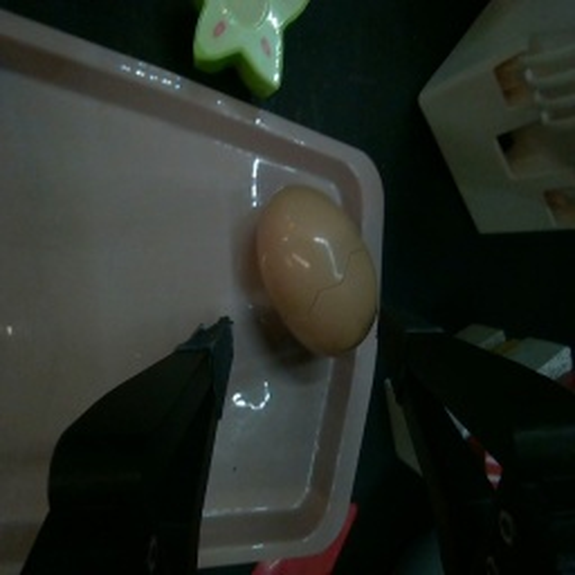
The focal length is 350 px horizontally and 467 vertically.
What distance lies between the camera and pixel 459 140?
0.175 m

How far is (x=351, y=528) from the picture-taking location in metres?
0.177

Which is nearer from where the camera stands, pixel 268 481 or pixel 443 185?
pixel 268 481

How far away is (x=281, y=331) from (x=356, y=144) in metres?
0.078

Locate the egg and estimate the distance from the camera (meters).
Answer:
(313, 266), 0.128 meters

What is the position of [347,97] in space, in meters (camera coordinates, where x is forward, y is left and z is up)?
(0.171, -0.028, 0.069)

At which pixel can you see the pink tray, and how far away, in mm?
[113, 248], 133 mm

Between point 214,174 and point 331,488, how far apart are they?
0.119 m

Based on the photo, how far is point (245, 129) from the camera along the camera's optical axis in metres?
0.145

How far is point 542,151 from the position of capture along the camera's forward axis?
153mm

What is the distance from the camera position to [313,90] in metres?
0.164

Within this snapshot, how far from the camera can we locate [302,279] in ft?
0.423

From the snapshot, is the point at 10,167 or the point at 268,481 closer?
the point at 10,167

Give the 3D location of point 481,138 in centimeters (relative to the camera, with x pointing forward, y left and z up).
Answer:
(16.5, -9.0, 5.2)

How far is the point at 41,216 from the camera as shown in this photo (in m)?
0.125

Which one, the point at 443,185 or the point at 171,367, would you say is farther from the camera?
the point at 443,185

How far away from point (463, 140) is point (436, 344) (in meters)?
0.104

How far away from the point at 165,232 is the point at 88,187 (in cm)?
2.9

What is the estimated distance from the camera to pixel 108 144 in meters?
0.133
